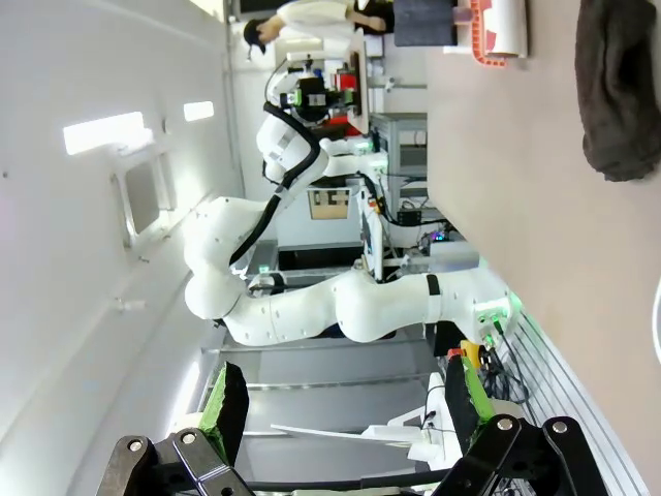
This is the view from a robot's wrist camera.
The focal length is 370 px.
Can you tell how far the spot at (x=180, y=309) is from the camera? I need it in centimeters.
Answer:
325.5
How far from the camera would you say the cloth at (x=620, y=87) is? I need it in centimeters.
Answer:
19.2
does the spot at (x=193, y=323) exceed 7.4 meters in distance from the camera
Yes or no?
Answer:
no
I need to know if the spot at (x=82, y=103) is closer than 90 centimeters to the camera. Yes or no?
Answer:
no
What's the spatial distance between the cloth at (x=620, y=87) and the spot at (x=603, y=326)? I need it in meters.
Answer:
0.226
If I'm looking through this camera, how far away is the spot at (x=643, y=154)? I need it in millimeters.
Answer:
201
